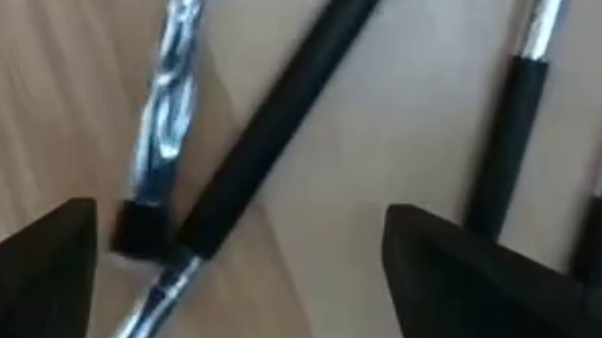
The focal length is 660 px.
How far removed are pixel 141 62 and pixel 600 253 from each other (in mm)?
85

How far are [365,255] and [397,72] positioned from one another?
0.032 meters

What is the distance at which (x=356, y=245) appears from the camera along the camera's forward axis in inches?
4.71

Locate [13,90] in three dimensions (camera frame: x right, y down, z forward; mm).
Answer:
(-50, -13, 108)

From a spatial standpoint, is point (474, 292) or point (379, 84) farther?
point (379, 84)

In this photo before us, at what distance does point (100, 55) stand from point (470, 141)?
0.065m

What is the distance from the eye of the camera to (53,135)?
11.0cm

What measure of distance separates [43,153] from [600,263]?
0.098m

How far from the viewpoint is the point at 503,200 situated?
12.0 cm

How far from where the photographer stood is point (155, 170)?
0.368 feet

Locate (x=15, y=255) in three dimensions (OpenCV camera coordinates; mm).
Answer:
(-35, 11, 78)

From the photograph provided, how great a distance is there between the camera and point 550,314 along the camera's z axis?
2.94 inches

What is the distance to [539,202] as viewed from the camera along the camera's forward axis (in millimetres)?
122

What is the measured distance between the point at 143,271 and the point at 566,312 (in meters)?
0.068

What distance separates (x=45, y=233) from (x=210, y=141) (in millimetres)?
36

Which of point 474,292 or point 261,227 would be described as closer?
point 474,292

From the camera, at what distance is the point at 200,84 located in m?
0.112

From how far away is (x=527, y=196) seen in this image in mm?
122

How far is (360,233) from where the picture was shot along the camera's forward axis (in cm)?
11.9

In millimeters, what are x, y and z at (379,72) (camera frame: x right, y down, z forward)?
(13, -17, 116)
